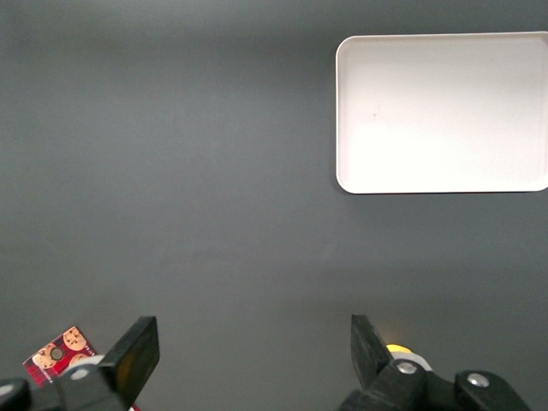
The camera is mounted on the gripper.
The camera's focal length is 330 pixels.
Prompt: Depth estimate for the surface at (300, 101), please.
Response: The distance between the camera and the surface at (300, 101) comes out to 56.4 centimeters.

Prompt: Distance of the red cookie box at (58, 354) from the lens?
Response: Along the camera's viewing axis, the red cookie box at (58, 354) is 56.4 centimeters out.

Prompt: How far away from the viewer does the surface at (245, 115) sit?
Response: The surface at (245, 115) is at a depth of 56.9 centimeters.

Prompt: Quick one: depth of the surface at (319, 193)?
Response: From the look of it, the surface at (319, 193) is 57.7 centimeters from the camera.

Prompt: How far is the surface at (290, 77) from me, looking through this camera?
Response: The estimated depth of the surface at (290, 77) from the camera is 56.1 centimeters.

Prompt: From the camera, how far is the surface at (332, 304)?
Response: From the viewpoint of this photo, the surface at (332, 304) is 59.4 centimeters away.

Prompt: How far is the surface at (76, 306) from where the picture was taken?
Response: From the look of it, the surface at (76, 306) is 61.6 centimeters from the camera.

